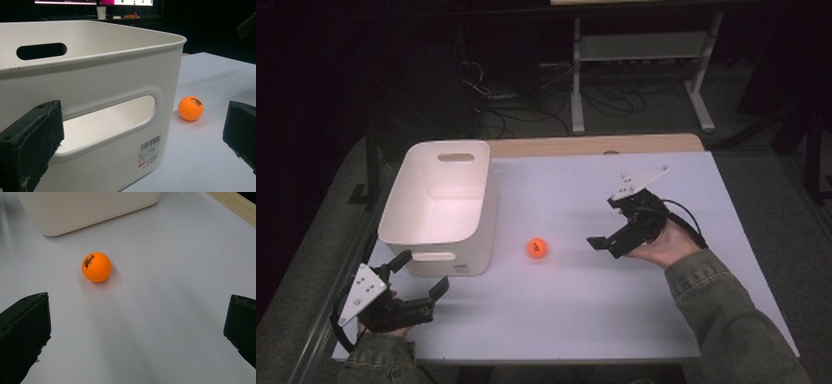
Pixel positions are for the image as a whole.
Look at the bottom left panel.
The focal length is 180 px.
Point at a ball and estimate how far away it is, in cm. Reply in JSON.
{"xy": [96, 267], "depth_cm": 22.8}
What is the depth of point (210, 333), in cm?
21.2
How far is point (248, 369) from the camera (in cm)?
19.0
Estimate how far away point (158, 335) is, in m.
0.21
